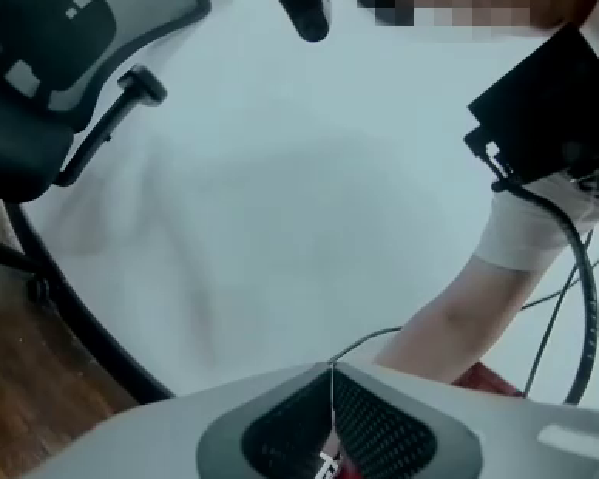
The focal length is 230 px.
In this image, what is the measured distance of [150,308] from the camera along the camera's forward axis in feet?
1.60

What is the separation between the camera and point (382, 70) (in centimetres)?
44.8

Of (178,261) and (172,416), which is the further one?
(178,261)

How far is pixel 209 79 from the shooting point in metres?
0.49

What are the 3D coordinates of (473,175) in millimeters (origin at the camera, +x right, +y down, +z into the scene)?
(366, -146, 407)

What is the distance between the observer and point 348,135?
44.5cm

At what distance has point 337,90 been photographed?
1.491ft

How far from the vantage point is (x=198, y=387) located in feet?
1.53

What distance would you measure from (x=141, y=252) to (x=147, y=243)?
28 mm

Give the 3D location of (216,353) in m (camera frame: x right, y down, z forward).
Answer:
(-0.181, 0.236, 0.461)

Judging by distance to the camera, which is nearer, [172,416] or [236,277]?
[172,416]

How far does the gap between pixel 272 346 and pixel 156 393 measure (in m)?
0.34

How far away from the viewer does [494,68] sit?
414mm

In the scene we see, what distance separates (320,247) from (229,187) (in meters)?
0.22

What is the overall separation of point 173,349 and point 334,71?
711mm

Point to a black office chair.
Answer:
(34, 31)

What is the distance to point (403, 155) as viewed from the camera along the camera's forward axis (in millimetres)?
430

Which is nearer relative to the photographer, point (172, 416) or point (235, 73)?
point (172, 416)
